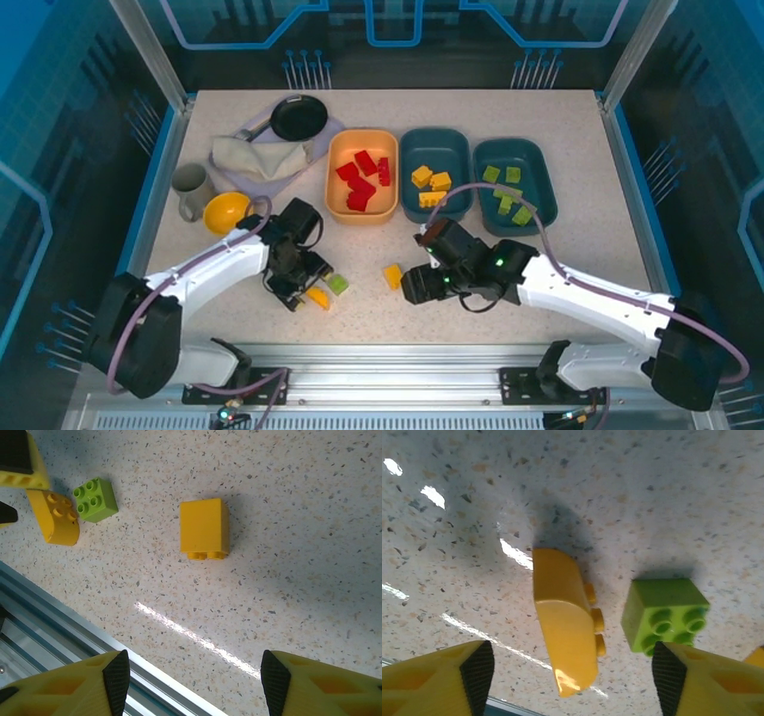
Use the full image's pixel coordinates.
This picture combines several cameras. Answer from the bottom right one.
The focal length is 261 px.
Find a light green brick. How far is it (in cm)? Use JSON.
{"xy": [664, 614], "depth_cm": 11.3}
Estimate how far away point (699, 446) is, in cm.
9.4
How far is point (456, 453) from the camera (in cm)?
8.5
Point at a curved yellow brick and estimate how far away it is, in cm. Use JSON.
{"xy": [564, 620], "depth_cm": 9.0}
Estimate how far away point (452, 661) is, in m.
0.072
